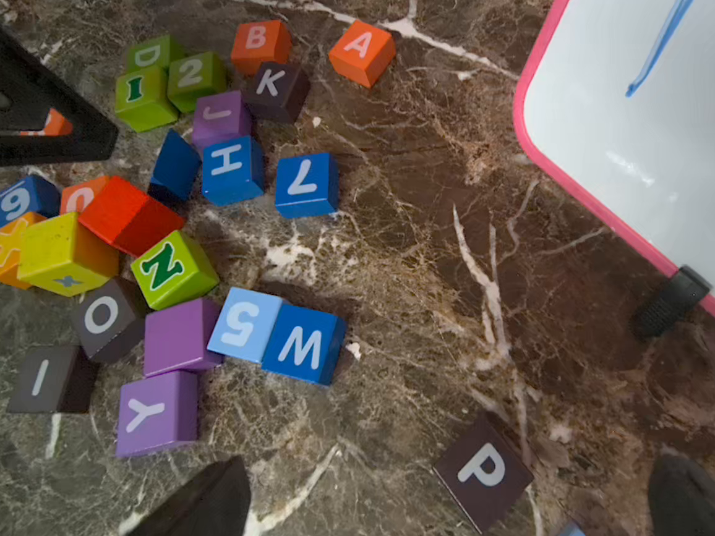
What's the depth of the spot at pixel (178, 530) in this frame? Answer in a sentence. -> Along the camera's viewing axis, the spot at pixel (178, 530) is 8.3cm out.
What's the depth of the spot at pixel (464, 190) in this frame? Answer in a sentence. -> Along the camera's viewing axis, the spot at pixel (464, 190) is 22.0cm out.
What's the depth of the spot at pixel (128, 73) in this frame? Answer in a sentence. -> Along the camera's viewing axis, the spot at pixel (128, 73) is 29.7cm out.
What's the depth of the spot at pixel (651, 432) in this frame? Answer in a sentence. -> Along the camera's viewing axis, the spot at pixel (651, 432) is 15.8cm out.
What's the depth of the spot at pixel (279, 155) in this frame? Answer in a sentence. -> Along the camera's viewing axis, the spot at pixel (279, 155) is 26.6cm out.
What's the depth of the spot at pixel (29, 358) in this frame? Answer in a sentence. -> Along the camera's viewing axis, the spot at pixel (29, 358) is 24.7cm out.
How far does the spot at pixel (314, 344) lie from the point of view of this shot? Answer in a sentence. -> The spot at pixel (314, 344) lies at roughly 20.2cm from the camera.
